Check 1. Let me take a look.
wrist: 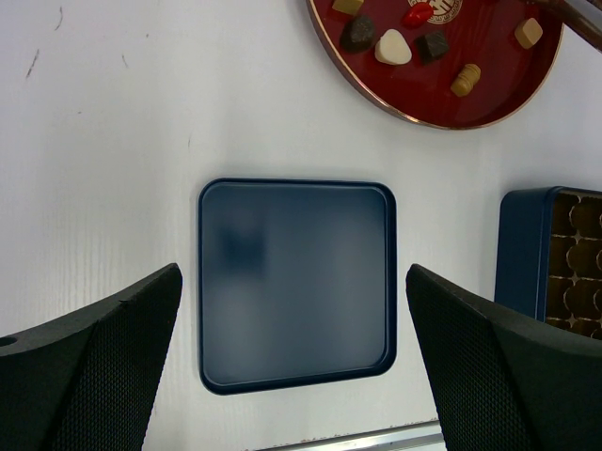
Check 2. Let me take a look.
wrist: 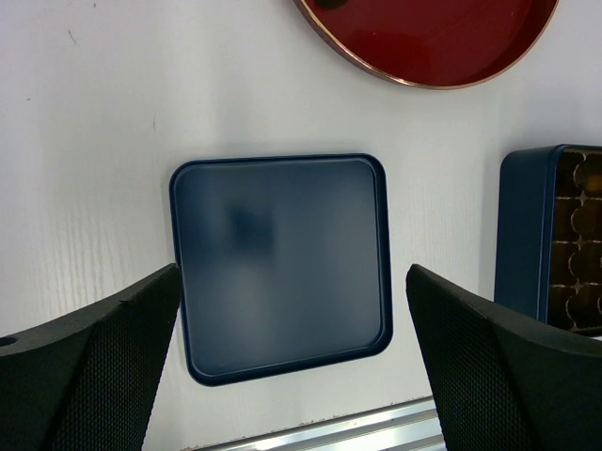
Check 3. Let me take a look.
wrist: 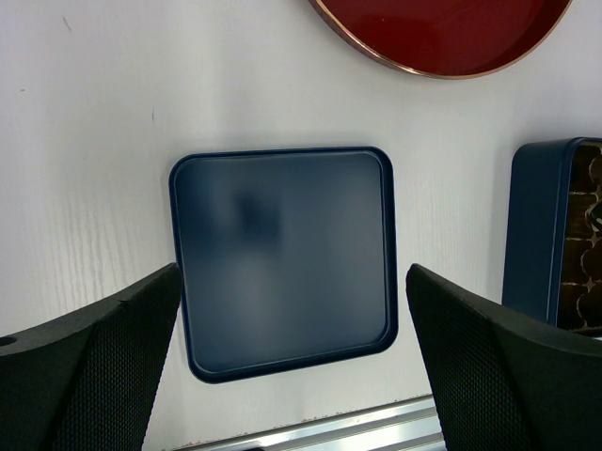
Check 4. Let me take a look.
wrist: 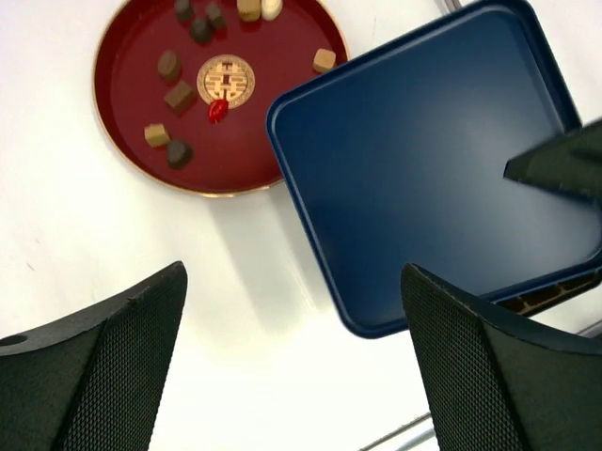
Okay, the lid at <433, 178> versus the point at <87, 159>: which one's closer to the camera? lid at <433, 178>
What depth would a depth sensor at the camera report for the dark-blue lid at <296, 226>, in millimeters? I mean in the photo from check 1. 337
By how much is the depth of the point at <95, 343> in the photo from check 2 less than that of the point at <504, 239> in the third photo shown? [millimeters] 286
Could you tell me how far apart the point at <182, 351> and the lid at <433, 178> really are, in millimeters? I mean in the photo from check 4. 314
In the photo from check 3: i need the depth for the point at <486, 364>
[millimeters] 88
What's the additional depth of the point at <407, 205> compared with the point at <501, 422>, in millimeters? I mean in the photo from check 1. 289
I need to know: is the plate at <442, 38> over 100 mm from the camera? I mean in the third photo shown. Yep.
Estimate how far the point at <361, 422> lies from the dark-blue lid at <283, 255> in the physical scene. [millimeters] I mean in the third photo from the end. 182
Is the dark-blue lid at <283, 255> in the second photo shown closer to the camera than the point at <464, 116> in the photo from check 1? Yep.
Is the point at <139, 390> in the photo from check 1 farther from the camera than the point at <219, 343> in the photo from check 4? Nope.
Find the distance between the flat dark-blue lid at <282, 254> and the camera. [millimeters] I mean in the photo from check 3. 311
